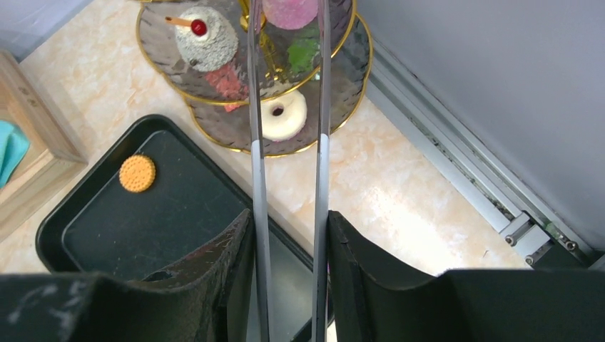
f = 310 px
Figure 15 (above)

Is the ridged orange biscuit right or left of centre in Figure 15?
left
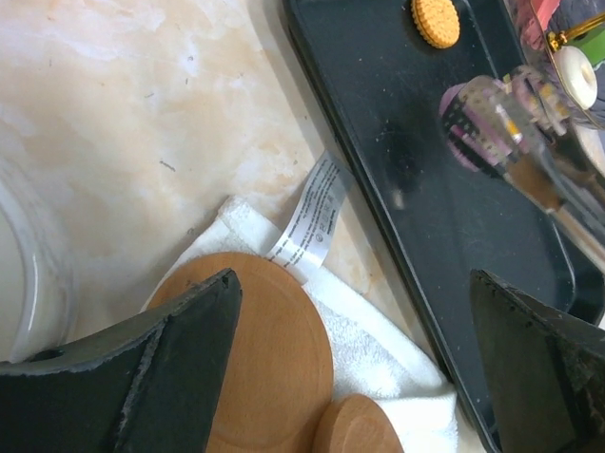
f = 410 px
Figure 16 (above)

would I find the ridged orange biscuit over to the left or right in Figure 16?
right
